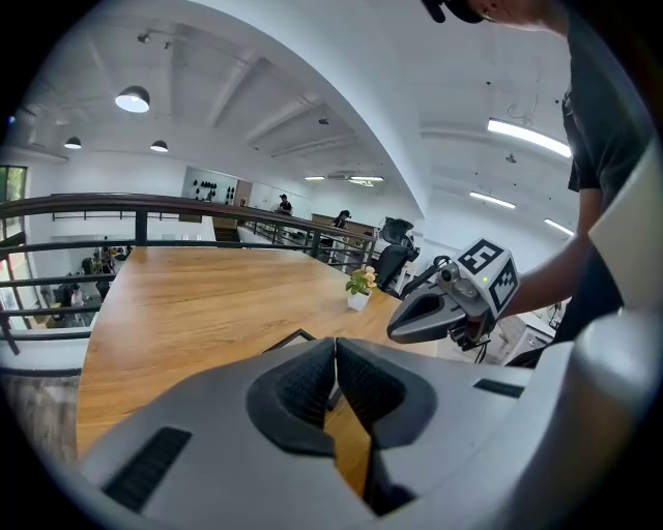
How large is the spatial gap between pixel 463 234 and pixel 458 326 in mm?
5608

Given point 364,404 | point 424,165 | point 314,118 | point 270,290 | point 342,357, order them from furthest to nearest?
point 424,165
point 314,118
point 270,290
point 342,357
point 364,404

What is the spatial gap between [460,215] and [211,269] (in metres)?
5.973

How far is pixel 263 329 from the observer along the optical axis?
0.318 metres

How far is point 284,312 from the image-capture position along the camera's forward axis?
1.332 feet

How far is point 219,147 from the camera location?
378.4 centimetres

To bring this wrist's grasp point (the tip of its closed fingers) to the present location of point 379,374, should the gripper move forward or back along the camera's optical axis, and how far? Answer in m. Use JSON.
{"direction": "back", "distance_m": 0.043}

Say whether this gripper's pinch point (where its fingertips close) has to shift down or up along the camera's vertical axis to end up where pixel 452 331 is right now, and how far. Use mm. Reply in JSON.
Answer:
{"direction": "down", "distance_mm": 43}

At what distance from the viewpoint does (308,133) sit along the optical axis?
3.471 meters

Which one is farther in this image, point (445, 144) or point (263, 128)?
point (263, 128)

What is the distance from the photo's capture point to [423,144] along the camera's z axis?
267.7 centimetres

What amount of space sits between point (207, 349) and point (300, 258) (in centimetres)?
79.4

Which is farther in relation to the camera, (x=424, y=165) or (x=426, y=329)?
(x=424, y=165)

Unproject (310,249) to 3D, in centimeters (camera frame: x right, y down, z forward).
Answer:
(-20.4, -12.0, 145.4)

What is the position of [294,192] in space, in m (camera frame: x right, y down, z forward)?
(-1.421, -2.709, 5.589)

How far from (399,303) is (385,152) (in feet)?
6.683

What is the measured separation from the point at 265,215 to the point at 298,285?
64.7cm

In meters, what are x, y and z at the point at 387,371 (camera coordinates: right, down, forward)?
(0.027, 0.052, 0.064)

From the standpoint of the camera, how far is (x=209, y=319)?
28.4cm

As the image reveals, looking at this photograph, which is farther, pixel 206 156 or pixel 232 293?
pixel 206 156

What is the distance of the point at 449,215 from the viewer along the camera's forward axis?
4245mm

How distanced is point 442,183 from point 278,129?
513.6 centimetres

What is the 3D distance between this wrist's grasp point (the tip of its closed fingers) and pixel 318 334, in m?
0.278

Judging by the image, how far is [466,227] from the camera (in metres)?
3.957

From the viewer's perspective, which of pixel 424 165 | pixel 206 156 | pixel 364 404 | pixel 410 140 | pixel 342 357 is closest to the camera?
pixel 364 404

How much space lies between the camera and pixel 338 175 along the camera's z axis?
205.88 inches

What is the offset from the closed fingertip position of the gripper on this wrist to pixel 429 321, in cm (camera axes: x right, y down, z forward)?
(12.1, 2.5, 7.1)
